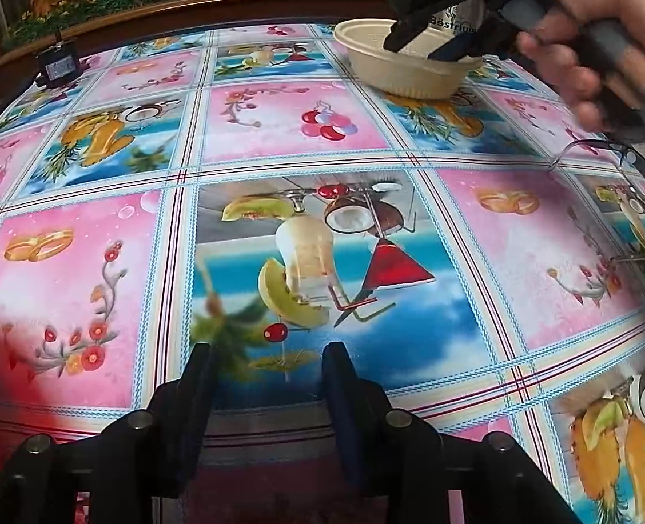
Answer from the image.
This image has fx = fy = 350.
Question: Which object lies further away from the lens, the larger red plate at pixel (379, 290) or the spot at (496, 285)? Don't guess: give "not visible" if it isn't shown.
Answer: not visible

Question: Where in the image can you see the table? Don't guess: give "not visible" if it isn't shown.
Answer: (183, 172)

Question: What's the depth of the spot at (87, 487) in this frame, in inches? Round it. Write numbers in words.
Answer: Two inches.

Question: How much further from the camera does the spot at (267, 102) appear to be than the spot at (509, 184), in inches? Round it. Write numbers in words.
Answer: Two inches.

